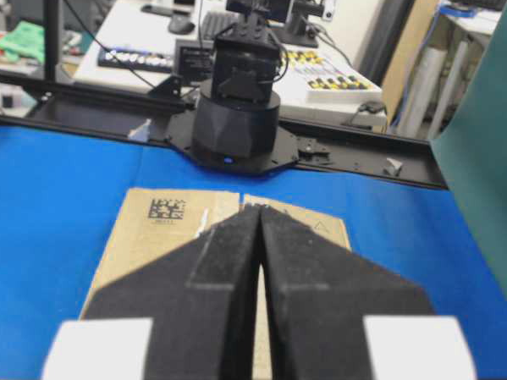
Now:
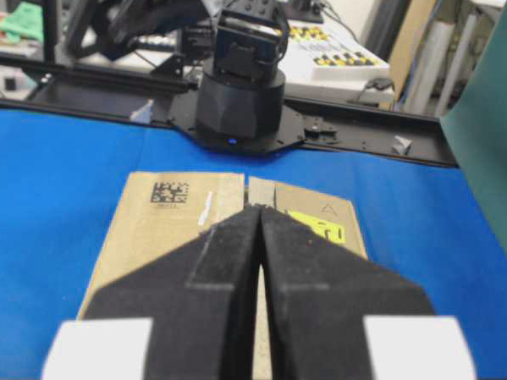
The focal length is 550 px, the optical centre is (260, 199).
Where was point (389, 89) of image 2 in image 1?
[382, 112]
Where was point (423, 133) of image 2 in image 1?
[414, 155]
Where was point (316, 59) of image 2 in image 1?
[310, 82]
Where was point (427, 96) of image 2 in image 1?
[419, 120]
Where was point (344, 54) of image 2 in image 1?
[338, 78]
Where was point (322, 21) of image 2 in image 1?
[316, 46]
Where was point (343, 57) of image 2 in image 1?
[336, 80]
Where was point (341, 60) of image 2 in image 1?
[335, 84]
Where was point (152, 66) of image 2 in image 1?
[150, 86]
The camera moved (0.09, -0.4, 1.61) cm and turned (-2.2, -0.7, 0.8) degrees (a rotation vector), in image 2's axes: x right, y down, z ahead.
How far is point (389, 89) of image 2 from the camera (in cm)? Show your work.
Match in image 1: (382, 112)
Lens distortion: small
With the camera's turn undone = (382, 112) rotated by (2.2, 0.7, -0.8) degrees = (389, 88)
Parallax in y = 88 − 89 = -1 px, too small to triangulate
Depth ≈ 125.7 cm
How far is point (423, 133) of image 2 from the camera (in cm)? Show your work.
Match in image 1: (414, 155)
Lens distortion: small
With the camera's turn undone = (414, 155) rotated by (2.2, 0.7, -0.8) degrees = (421, 131)
Parallax in x = 421 − 423 = -2 px, too small to triangulate
Depth ≈ 98.4 cm
